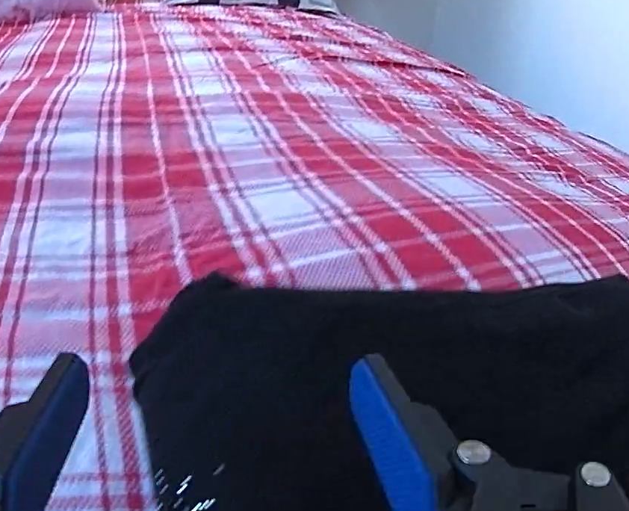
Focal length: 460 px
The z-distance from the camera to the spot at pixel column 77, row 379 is 96 millimetres.
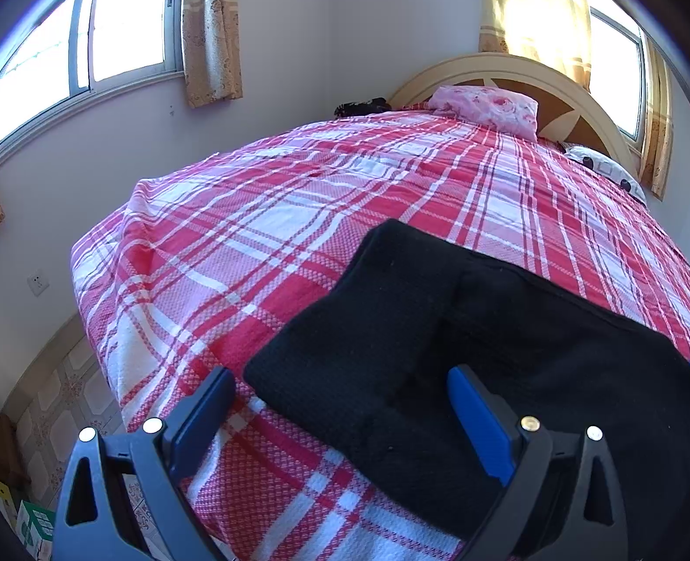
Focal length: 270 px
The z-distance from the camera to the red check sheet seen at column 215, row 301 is 144 millimetres.
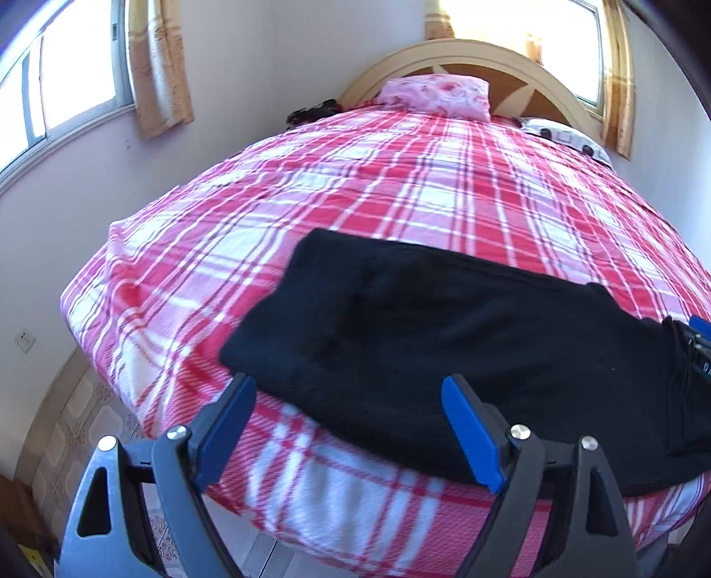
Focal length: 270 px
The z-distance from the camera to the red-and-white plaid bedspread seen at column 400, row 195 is 309 millimetres.
